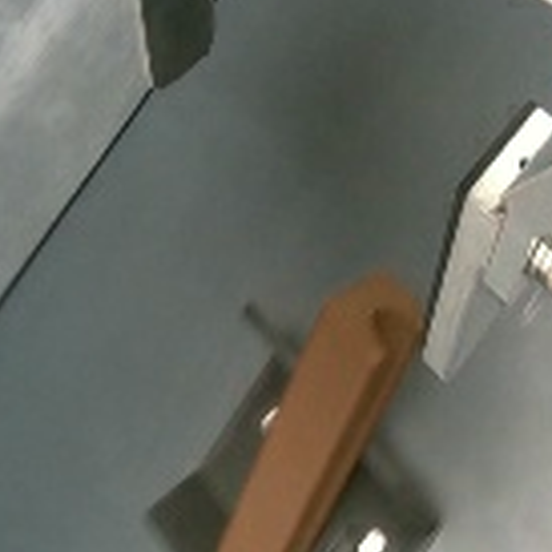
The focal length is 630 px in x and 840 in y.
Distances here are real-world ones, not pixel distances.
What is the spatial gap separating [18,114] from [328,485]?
27.8 cm

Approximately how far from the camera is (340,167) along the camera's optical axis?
397mm

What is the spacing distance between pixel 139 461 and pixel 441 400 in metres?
0.18

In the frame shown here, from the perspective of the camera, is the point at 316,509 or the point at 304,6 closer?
the point at 316,509

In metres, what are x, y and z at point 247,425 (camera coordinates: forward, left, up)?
(0.368, 0.017, -0.066)

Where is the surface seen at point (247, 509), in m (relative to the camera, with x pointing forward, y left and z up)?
(0.284, 0.013, -0.080)

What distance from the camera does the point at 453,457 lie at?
0.34 meters

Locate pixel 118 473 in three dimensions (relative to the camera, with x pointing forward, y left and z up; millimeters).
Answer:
(391, 99, -93)

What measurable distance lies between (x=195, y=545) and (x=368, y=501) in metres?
0.10

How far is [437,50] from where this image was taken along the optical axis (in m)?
0.40

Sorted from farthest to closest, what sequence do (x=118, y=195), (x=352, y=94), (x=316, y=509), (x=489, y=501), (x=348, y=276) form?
(x=118, y=195) > (x=352, y=94) > (x=348, y=276) > (x=489, y=501) > (x=316, y=509)

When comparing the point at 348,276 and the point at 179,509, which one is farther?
the point at 348,276

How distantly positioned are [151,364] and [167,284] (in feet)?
0.13

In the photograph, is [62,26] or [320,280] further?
[62,26]

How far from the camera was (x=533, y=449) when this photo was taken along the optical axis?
13.13 inches

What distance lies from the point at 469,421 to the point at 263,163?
0.574 feet

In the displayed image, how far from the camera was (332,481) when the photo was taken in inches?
11.47

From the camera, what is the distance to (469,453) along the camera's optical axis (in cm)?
34.1

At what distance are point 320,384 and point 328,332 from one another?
1.7cm

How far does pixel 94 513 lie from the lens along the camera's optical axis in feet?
1.28

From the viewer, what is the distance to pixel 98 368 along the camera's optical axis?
410 mm

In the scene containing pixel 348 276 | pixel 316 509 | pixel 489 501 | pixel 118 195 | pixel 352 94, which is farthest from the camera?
pixel 118 195

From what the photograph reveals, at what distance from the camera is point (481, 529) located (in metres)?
0.33
